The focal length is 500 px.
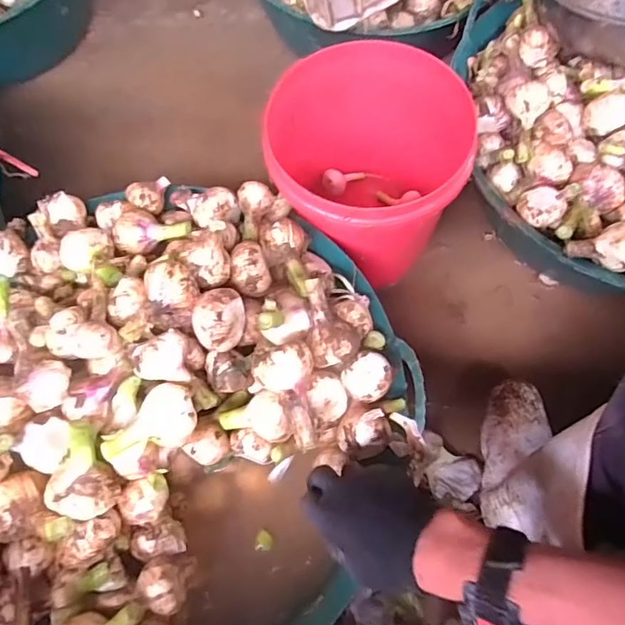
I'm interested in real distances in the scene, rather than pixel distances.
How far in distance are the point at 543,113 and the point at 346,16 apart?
0.971ft

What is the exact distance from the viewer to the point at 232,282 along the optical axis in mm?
536

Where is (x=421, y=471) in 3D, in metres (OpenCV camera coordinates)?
(0.142, 0.207, 0.647)

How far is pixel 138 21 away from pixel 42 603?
974 millimetres

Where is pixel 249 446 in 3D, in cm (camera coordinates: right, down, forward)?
(-6.5, 13.9, 51.8)

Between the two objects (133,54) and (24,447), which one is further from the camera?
(133,54)

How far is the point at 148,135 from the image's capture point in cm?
91.3

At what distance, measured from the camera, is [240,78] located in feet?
3.047

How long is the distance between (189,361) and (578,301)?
1.867 ft

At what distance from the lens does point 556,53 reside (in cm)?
66.6

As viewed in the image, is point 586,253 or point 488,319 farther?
point 488,319

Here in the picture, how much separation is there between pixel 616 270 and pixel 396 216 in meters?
0.262

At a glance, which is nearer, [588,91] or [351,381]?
[351,381]

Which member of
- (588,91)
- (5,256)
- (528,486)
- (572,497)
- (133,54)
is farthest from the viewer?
(133,54)

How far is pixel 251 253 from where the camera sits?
0.535m

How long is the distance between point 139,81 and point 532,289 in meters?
0.786

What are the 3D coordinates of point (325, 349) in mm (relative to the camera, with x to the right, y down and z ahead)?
(13, 37, 492)

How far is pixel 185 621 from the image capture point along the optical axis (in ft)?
1.579

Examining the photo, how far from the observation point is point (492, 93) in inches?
26.15

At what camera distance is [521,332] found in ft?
2.484

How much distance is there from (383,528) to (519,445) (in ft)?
1.017

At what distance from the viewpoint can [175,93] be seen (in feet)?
3.061

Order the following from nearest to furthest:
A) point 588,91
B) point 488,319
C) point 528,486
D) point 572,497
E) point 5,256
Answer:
1. point 572,497
2. point 528,486
3. point 5,256
4. point 588,91
5. point 488,319
